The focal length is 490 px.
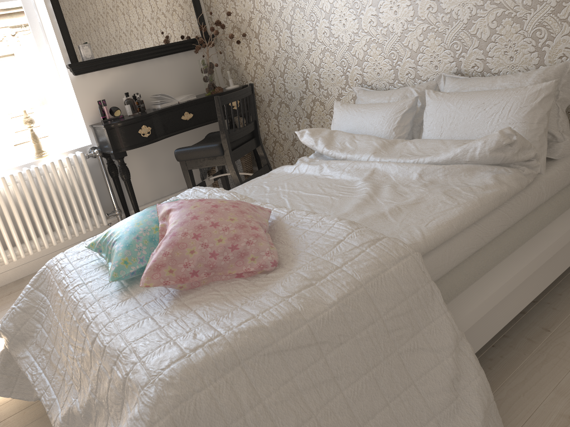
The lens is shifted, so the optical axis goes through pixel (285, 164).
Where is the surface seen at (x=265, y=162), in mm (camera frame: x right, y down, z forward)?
(-127, -10, 3240)

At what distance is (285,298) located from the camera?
3.63ft

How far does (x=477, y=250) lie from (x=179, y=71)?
282 cm

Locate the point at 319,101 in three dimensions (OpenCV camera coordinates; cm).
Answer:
(21, -39, 308)

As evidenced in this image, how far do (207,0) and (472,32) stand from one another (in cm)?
225

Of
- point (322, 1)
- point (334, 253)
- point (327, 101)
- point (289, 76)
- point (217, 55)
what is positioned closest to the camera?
point (334, 253)

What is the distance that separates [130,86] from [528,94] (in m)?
2.68

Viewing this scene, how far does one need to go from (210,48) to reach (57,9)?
44.1 inches

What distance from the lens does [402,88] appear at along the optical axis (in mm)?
2377

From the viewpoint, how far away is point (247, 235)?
50.9 inches

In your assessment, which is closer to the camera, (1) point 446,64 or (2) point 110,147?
(1) point 446,64

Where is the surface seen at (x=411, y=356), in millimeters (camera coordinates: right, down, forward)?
(288, 438, 1117)

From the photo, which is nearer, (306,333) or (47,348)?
(306,333)

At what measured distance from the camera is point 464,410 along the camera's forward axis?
1101mm

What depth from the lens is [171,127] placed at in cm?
332

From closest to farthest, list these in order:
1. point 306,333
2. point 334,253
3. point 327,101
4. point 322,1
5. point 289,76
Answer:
1. point 306,333
2. point 334,253
3. point 322,1
4. point 327,101
5. point 289,76

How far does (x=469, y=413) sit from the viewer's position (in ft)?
3.60

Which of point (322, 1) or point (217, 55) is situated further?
point (217, 55)

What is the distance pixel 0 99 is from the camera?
3041 mm

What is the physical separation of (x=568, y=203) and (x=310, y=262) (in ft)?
3.47

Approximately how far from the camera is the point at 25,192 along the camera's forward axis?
302 centimetres

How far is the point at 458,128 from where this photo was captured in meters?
1.90

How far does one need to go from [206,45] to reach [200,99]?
41 cm
